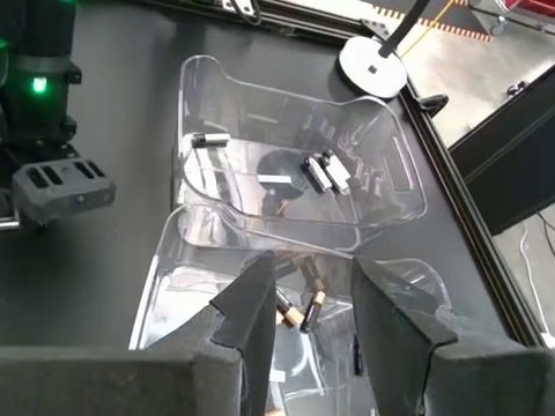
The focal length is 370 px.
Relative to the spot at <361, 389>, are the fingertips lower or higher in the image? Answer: Higher.
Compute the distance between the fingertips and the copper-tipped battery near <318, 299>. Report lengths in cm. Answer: 28.1 centimetres.
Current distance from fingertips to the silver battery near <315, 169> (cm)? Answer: 37.6 centimetres.
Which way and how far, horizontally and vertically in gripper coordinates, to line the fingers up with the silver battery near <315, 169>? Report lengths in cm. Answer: Right by 3.8 centimetres, down by 6.2 centimetres.
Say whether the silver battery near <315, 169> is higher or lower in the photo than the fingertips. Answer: Higher.
